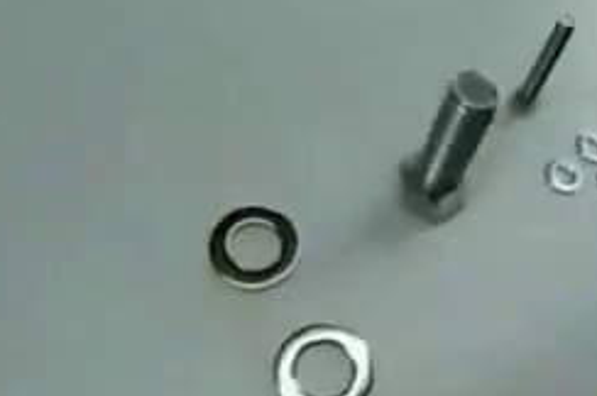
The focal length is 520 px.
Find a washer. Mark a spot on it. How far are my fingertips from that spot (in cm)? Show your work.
Where the fingertips would meet: at (307, 392), depth ≈ 12.4 cm
Washer: at (316, 336), depth ≈ 19.1 cm
Forward = object depth − fingertip depth = 19.1 − 12.4 = 6.7 cm
Right of the fingertips ≈ 0.2 cm
Down from the fingertips ≈ 0.4 cm
Distance = √(forward² + right² + down²) = √(6.7² + 0.2² + 0.4²) = 6.7 cm
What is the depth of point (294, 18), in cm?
28.6
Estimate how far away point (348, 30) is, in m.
0.28
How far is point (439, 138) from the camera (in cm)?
18.6
